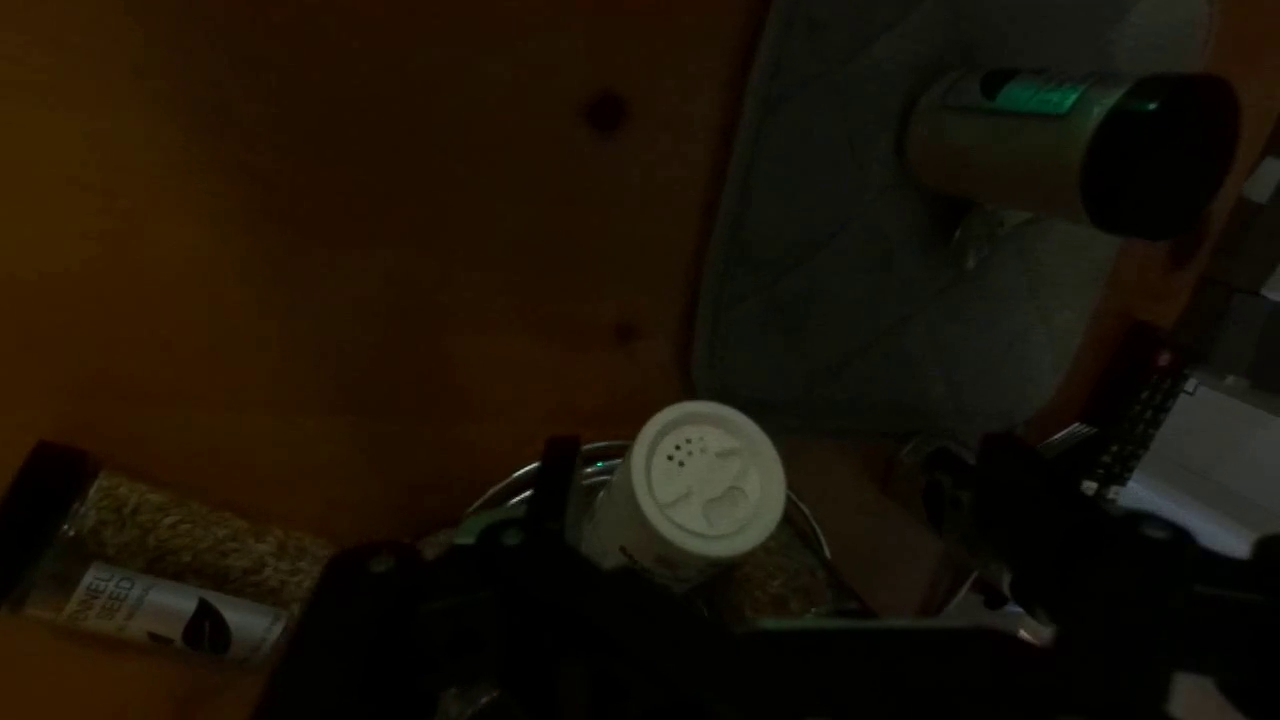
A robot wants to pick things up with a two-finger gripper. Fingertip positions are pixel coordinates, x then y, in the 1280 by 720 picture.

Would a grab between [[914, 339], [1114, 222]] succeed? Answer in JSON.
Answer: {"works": false, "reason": "slips"}

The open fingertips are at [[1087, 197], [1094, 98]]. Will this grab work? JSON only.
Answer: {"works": false, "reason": "too_narrow"}

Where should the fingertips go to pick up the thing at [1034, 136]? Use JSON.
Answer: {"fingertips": [[1048, 254], [1128, 30]]}

